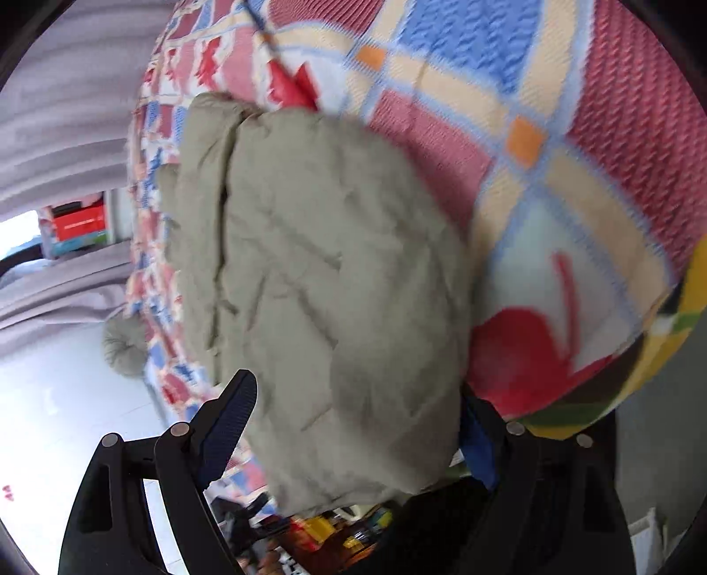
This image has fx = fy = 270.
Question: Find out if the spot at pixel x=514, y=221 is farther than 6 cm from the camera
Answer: yes

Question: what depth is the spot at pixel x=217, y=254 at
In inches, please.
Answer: It's roughly 12.2 in from the lens.

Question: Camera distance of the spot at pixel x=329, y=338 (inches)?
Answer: Somewhere near 6.7 in.

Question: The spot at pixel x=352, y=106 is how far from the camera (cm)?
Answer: 13.8 cm.

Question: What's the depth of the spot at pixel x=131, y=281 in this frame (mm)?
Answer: It's 905 mm away.

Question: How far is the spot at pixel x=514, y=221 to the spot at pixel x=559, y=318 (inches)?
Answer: Straight line: 1.8 in.

